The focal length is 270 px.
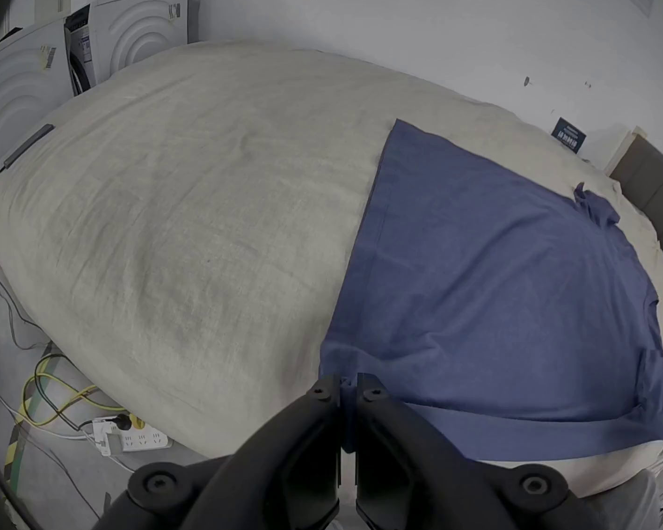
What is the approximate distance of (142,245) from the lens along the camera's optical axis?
20.4 centimetres

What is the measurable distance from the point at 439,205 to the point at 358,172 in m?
0.105

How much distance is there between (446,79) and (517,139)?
1.659 ft

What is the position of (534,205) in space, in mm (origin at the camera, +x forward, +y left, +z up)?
(345, -333, 98)

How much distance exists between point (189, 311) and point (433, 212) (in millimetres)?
262

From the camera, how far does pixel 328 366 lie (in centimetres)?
17.0

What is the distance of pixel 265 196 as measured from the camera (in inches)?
10.18

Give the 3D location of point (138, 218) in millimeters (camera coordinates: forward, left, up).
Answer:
(220, 195, 45)

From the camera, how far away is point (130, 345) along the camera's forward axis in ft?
0.512

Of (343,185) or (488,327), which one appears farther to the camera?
(343,185)

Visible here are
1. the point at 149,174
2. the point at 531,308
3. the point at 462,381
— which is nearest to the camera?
the point at 462,381

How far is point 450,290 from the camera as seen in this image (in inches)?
8.65

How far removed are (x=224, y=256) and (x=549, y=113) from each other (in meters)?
1.312

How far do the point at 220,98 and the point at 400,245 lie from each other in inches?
16.70

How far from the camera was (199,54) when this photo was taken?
2.169 ft

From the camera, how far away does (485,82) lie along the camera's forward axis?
784 millimetres

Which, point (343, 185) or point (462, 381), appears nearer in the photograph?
point (462, 381)

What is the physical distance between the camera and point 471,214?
294mm

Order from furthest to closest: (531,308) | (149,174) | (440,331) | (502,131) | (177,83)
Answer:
(502,131) → (177,83) → (149,174) → (531,308) → (440,331)

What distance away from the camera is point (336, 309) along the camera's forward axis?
19.7cm

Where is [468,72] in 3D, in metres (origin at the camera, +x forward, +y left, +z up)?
(0.784, -0.537, 0.780)

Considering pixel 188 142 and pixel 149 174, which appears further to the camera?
pixel 188 142

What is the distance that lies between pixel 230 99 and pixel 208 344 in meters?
0.434
